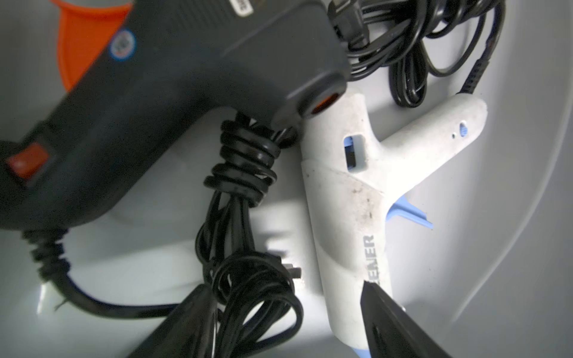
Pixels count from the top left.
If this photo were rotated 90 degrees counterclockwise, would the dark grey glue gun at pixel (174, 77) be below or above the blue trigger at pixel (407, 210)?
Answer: below
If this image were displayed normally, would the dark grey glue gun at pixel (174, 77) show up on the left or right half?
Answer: left
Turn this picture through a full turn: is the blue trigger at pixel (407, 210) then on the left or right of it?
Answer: right
